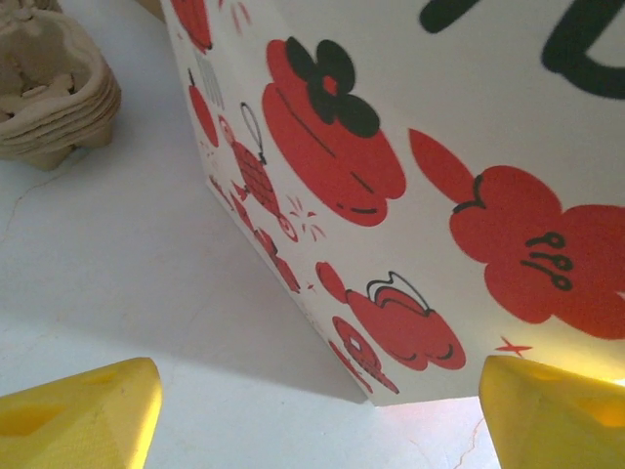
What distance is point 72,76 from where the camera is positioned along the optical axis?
28.6 centimetres

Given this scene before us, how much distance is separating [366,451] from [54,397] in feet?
0.703

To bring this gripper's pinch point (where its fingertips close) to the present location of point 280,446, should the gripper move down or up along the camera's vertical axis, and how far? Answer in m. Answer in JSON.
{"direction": "down", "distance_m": 0.096}

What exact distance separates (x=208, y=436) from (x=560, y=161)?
0.243m

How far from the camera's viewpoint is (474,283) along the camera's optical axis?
9.8 centimetres

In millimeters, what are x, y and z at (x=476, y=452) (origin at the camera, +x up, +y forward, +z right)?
(-141, 245, 105)

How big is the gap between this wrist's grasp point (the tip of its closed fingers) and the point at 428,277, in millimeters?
43

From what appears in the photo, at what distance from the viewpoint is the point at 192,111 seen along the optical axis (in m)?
0.212

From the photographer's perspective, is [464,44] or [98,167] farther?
[98,167]

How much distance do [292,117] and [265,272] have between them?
178mm

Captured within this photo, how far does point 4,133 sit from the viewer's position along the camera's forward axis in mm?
238

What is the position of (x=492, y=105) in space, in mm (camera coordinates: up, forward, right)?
(22, 66, 31)

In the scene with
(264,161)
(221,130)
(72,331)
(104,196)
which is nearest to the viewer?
(264,161)

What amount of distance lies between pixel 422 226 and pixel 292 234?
9.1 centimetres

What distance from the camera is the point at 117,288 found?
268mm

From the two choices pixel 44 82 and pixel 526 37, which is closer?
pixel 526 37

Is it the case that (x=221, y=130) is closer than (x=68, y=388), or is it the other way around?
(x=68, y=388)

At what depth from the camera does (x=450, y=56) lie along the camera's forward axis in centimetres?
6.7

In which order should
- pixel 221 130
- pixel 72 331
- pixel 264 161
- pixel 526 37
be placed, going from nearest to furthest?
pixel 526 37
pixel 264 161
pixel 221 130
pixel 72 331

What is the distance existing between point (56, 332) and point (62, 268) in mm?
46

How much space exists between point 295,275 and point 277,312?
0.060m

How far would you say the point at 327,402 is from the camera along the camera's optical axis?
0.250 m

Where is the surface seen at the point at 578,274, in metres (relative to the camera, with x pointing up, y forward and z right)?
(-0.008, 0.072, 0.050)

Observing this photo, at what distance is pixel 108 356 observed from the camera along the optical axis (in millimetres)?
248

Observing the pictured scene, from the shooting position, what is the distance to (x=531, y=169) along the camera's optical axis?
0.067 metres

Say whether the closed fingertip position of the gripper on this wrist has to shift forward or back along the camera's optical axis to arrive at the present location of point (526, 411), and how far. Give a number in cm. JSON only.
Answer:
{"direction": "back", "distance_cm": 1.9}

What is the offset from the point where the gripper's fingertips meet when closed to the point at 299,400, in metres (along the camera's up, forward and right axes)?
(-0.073, 0.155, -0.011)
